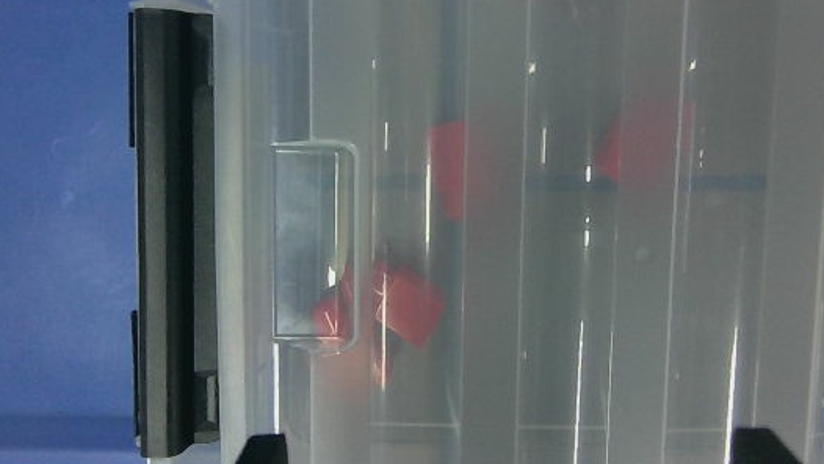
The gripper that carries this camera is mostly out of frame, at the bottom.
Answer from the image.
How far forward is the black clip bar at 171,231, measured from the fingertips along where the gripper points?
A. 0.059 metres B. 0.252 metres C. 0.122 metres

C.

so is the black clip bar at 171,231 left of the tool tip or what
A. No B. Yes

B.

